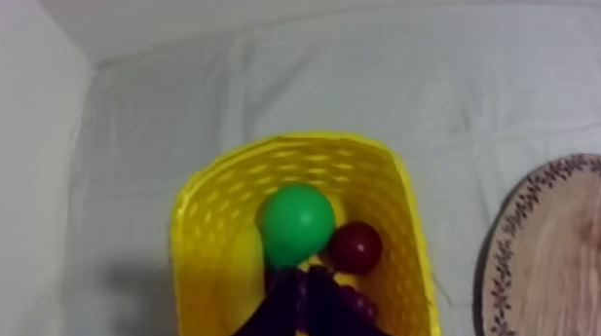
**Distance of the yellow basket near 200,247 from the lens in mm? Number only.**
304

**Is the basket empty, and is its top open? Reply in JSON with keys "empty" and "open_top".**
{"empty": false, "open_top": true}

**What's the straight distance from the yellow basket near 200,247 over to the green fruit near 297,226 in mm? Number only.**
87

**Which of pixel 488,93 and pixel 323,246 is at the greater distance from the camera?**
pixel 488,93

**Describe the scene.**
A yellow basket with holes in its sides sits on a pale, cloth-like surface, holding a green round object and some dark red ones. A round wooden board with a patterned rim is partly visible on the right. The dark gripper reaches in from the bottom of the photo.

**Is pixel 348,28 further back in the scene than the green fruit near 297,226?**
Yes

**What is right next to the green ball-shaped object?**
A dark red round object is right next to it.

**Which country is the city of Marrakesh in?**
Morocco

